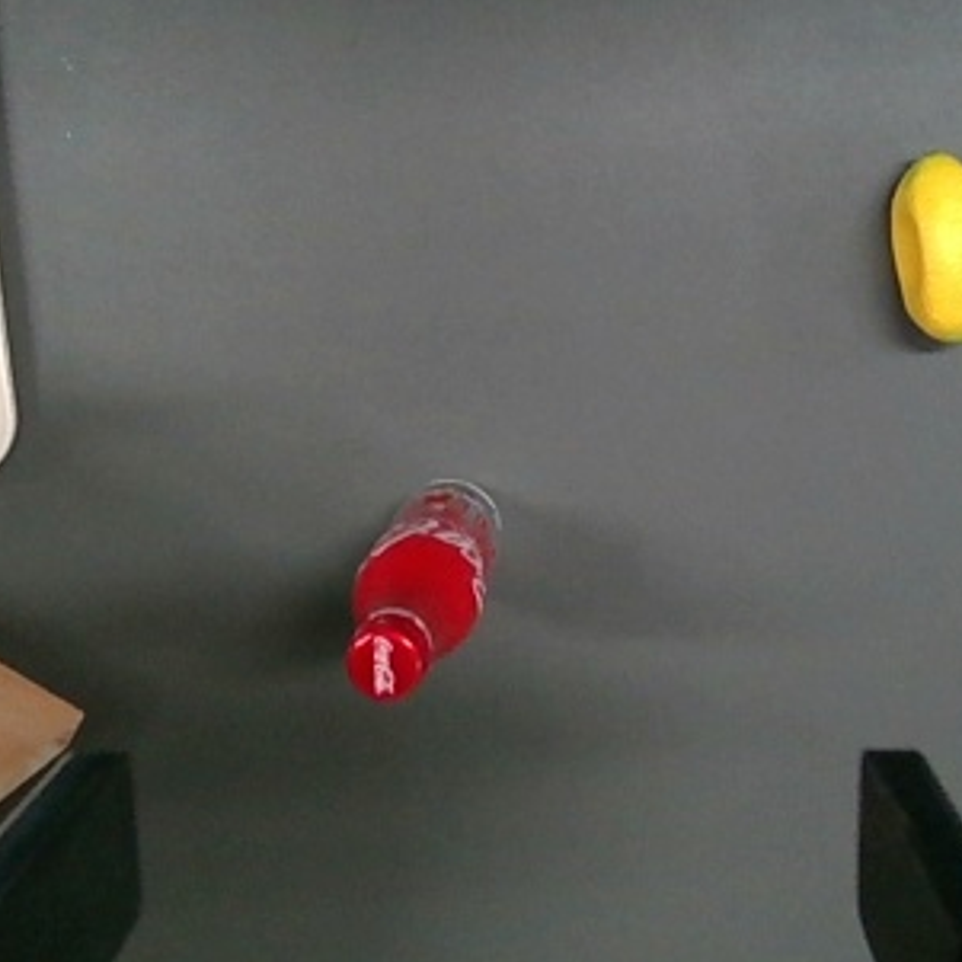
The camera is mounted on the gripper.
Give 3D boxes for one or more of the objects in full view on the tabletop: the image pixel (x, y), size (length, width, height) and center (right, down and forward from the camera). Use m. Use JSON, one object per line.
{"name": "red bottle", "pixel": [420, 589], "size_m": [0.044, 0.043, 0.191], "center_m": [-0.019, 0.032, 0.527]}

